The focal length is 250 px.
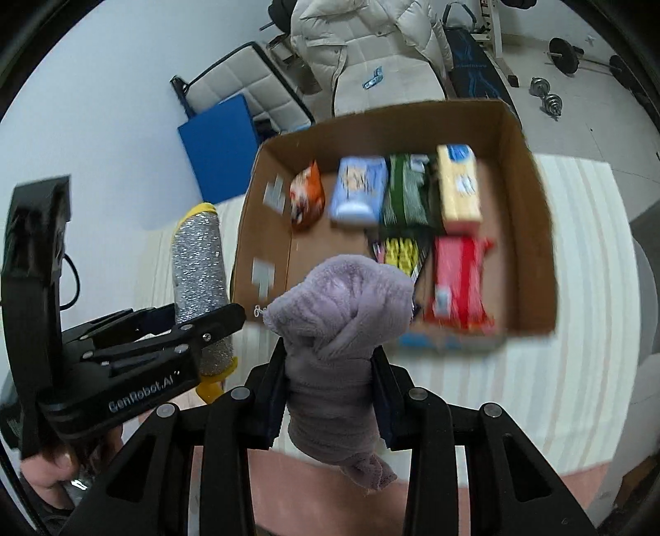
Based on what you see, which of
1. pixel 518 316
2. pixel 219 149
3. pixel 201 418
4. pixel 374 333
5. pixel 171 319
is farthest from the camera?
pixel 219 149

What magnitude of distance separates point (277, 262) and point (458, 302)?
24.9cm

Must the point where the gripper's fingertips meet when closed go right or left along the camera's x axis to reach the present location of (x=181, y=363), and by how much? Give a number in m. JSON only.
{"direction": "left", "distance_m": 0.067}

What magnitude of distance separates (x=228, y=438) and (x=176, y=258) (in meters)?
0.144

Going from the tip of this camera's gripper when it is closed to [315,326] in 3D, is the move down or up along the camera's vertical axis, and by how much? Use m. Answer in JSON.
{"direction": "up", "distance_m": 0.019}

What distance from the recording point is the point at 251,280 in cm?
31.9

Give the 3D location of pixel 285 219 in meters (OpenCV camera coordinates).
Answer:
(-0.068, -0.088, 0.379)

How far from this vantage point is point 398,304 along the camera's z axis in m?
0.090

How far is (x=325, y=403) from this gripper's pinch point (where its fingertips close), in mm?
39

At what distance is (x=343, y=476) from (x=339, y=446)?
0.294m

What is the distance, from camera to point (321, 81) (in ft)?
3.022

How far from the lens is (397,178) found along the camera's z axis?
0.284 meters

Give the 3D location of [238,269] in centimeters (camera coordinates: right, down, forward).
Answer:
(-11.4, -0.9, 30.2)

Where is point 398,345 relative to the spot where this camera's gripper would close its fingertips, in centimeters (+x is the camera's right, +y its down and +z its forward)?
(8.4, 4.8, 17.3)

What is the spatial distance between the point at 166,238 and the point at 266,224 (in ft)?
1.482

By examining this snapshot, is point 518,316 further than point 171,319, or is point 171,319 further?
point 518,316

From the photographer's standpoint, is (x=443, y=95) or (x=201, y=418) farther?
(x=443, y=95)

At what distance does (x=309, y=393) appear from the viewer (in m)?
0.094

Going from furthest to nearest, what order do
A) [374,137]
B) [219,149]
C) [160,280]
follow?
[219,149] > [160,280] > [374,137]

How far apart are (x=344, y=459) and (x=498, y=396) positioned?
244 millimetres

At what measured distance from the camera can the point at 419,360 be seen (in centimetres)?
28.7

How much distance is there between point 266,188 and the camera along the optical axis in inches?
13.46

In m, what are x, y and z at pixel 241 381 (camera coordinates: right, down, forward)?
(-0.154, 0.182, 0.398)

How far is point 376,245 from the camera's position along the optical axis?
31.6 centimetres

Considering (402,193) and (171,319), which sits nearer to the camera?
(171,319)

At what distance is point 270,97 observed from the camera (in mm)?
738

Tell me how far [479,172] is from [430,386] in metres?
0.286
